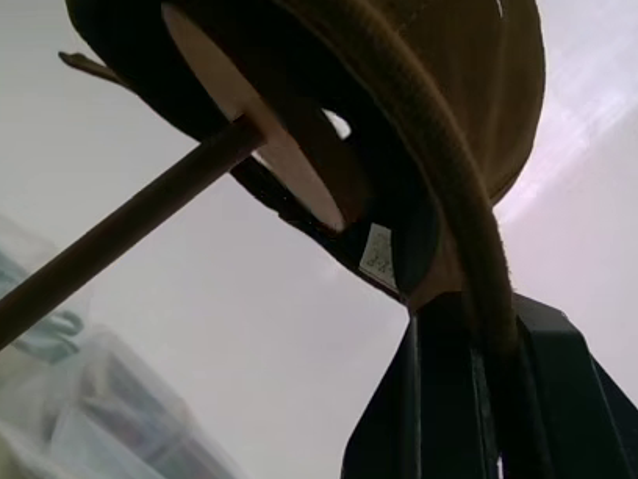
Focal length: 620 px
How far back from the lens is the point at [610, 61]? Give it in centimetres. Round it. Just the number.

67

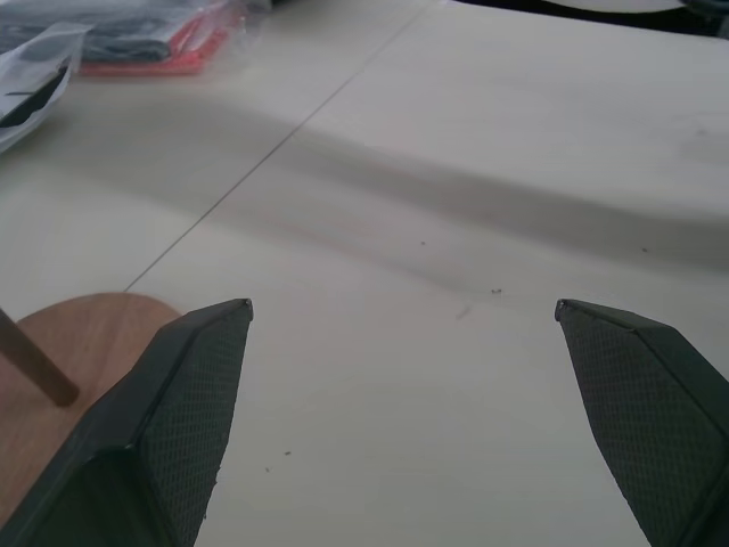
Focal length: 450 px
How far back from the lens is the point at [493, 243]? Give it in centimetres. Round it. Just the number.

31

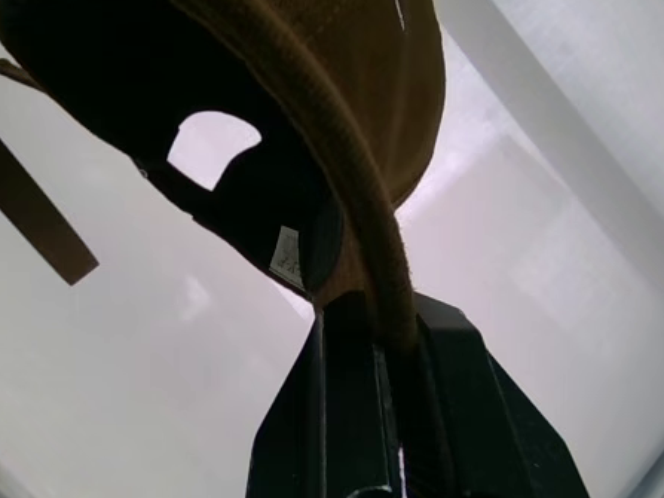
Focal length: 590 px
How far back from the lens is the point at [646, 128]? Give it in centimetres. Round it. Just the number.

86

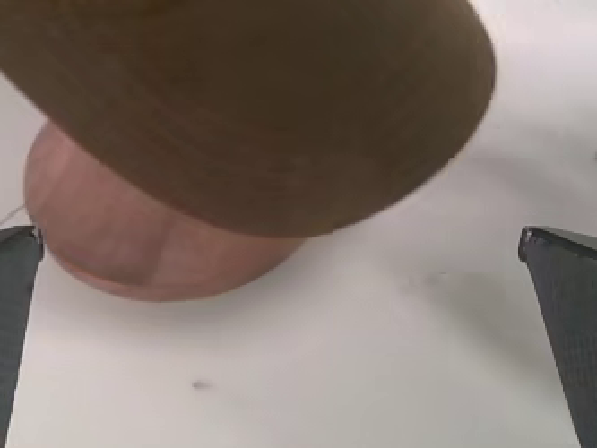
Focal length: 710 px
How far back from the lens is the point at [300, 242]? Give it in centimetres. Round it. Just the number.

27

